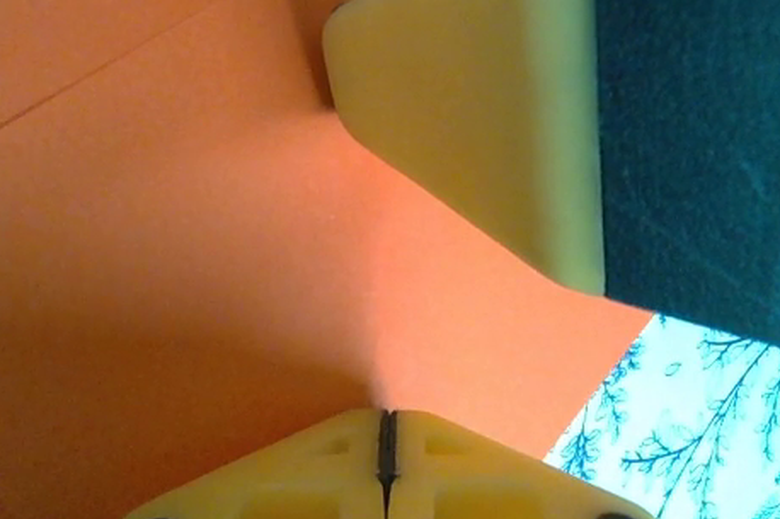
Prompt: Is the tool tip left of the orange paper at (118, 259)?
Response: No

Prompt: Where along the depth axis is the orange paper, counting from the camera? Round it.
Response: ~0.07 m

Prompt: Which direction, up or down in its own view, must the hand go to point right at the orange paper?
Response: Up

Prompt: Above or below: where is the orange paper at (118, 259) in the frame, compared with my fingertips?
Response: Above

